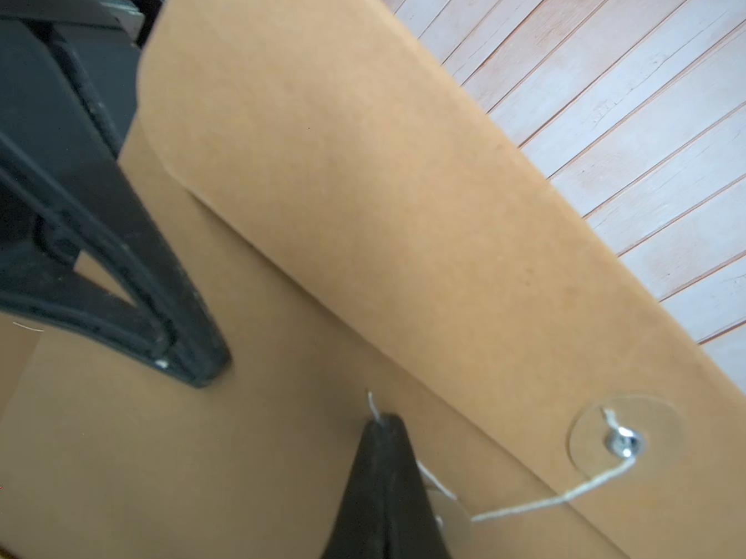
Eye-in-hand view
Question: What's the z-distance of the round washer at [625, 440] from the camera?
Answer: 86 millimeters

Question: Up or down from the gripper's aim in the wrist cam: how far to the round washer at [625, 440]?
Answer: up 8 millimeters

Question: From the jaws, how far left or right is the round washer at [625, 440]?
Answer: right 55 millimeters

